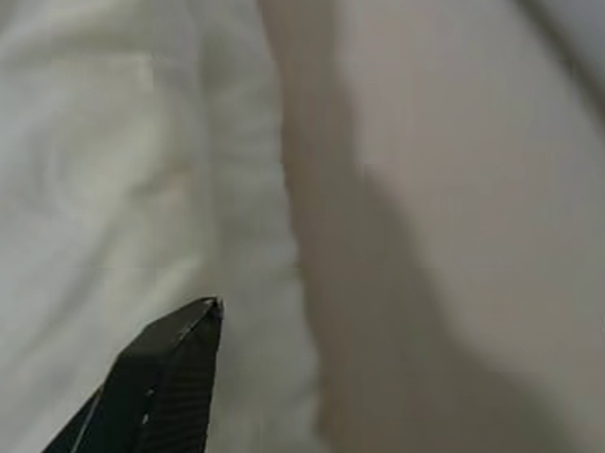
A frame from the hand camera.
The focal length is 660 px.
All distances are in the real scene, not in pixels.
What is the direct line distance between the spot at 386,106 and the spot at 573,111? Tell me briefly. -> Just about 6.5cm.
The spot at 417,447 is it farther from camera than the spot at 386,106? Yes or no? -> no
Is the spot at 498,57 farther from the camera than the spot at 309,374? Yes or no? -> yes
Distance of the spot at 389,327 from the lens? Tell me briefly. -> It's roughly 18.6cm from the lens.
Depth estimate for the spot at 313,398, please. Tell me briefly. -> Depth: 15.8cm.
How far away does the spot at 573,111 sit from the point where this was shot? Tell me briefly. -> The camera is 22.0cm from the spot at 573,111.
